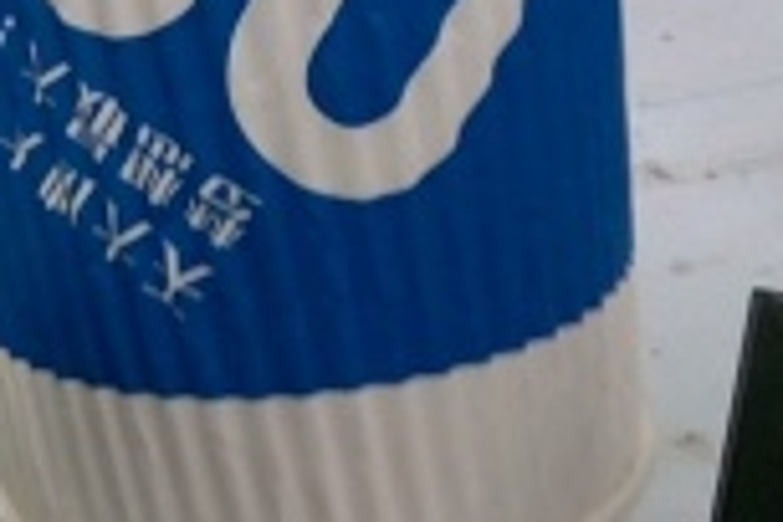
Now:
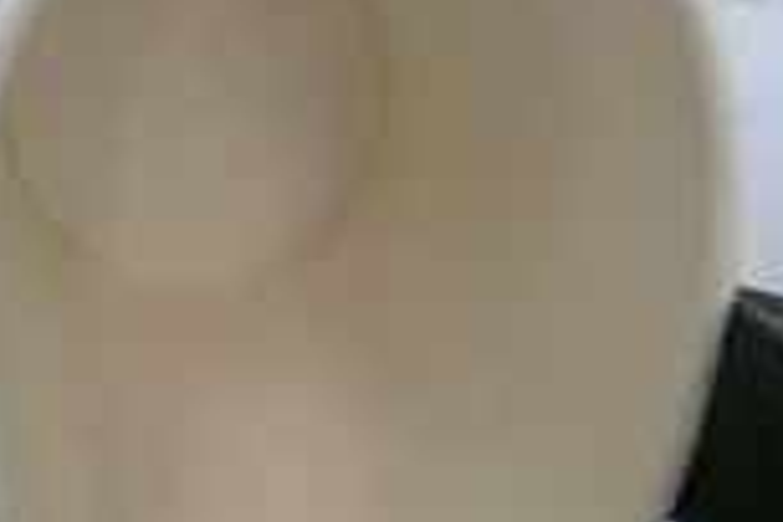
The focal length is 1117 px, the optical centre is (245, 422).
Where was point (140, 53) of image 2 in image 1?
hidden
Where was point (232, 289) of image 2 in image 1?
hidden
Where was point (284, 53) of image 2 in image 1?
hidden
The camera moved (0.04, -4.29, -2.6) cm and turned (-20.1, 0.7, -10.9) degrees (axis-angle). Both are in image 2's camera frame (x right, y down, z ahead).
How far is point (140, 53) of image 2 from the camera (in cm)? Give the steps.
Match in image 1: hidden, so can't triangulate
Estimated depth ≈ 13.9 cm
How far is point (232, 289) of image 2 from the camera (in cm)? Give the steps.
Match in image 1: hidden, so can't triangulate
Estimated depth ≈ 16.4 cm
